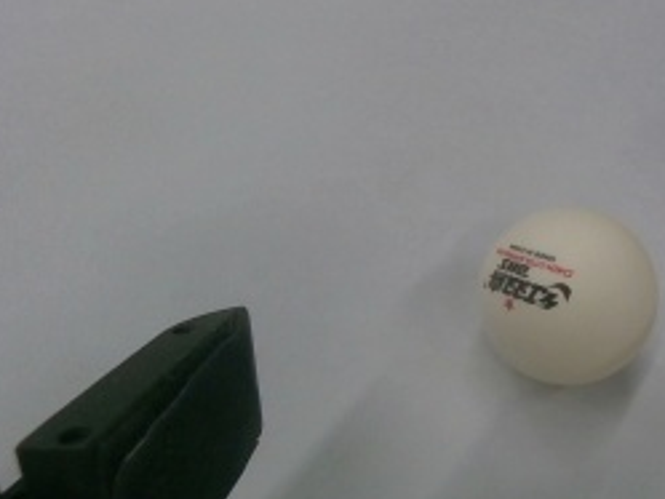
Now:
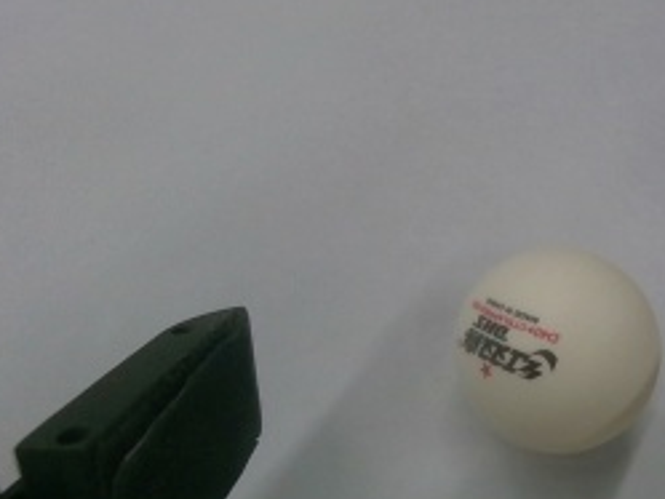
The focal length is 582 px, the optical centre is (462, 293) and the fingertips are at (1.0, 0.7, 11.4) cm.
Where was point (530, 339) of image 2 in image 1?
[548, 274]
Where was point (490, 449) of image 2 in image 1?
[508, 388]
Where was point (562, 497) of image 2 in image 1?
[573, 429]
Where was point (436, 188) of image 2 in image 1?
[453, 170]
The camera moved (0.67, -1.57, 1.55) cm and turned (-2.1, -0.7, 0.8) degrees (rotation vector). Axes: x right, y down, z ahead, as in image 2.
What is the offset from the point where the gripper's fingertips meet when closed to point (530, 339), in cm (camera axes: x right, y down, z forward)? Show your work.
In image 1: (548, 274)
Lens distortion: small
With the camera's turn undone = (548, 274) rotated by (2.1, 0.7, -0.8) degrees = (555, 251)
Disparity in y = 251 - 339 = -88 px
Pixels from centre = 251 - 293 = -42 px
Depth = (focal length * move down - pixels from centre * move ahead) / disparity = (582 * (-1.57) - (-42) * 1.55) / (-88) = (-913.74 - (-65.1)) / (-88) = -848.64 / (-88) = 9.6 cm
Right of the camera = (x - centre x) * depth / focal length = (530 - 462) * 9.6 / 582 = 1.1 cm
Down from the camera = (y - centre y) * depth / focal length = (339 - 293) * 9.6 / 582 = 0.8 cm
From the fingertips = (right, down, depth) - fingertips = (1.1, 0.8, 9.6) - (1.0, 0.7, 11.4) = (0.1, 0.1, -1.8) cm
Between the fingers? yes
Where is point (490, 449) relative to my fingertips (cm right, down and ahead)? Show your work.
In image 1: (508, 388)
Lens distortion: small
With the camera's turn undone = (508, 388) rotated by (2.1, 0.7, -0.8) degrees = (516, 366)
Disparity in y = 366 - 449 = -83 px
Pixels from centre = 366 - 293 = 73 px
Depth = (focal length * move down - pixels from centre * move ahead) / disparity = (582 * (-1.57) - 73 * 1.55) / (-83) = (-913.74 - 113.15) / (-83) = -1026.89 / (-83) = 12.4 cm
Right of the camera = (x - centre x) * depth / focal length = (490 - 462) * 12.4 / 582 = 0.6 cm
Down from the camera = (y - centre y) * depth / focal length = (449 - 293) * 12.4 / 582 = 3.3 cm
From the fingertips = (right, down, depth) - fingertips = (0.6, 3.3, 12.4) - (1.0, 0.7, 11.4) = (-0.4, 2.6, 1.0) cm
Between the fingers? no
